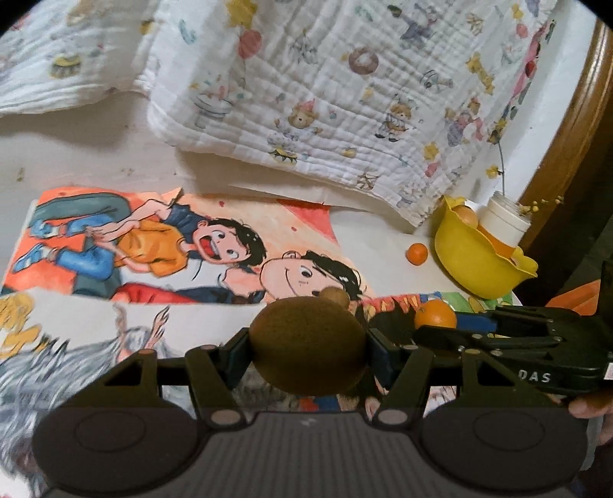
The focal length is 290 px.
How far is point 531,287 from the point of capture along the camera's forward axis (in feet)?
2.02

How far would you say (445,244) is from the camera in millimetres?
432

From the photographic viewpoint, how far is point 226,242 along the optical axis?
0.965 feet

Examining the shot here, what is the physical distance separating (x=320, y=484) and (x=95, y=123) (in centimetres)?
33.2

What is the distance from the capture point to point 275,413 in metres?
0.06

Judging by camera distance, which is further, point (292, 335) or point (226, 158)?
point (226, 158)

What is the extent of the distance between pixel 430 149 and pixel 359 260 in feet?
0.62

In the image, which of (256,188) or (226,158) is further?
(256,188)

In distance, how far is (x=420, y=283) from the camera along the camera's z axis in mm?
392

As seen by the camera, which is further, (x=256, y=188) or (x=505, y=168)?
(x=505, y=168)

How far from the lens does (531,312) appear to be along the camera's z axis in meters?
0.19

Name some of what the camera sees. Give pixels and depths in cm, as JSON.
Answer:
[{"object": "loose mandarin", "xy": [417, 253], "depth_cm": 41.5}, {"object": "yellow bowl", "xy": [465, 261], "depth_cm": 39.8}, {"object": "white jar", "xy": [505, 224], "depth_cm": 36.6}, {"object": "cartoon drawings", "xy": [161, 245], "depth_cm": 24.8}, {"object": "brown kiwi", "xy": [306, 344], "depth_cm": 13.1}]

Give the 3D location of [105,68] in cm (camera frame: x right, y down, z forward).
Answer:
(-17.7, -17.1, 15.2)

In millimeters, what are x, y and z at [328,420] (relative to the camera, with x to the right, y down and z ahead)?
(4, 35, 58)

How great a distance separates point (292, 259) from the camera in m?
0.32

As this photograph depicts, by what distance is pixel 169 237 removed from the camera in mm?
260

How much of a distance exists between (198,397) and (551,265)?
84.5cm

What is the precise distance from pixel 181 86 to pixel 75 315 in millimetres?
188
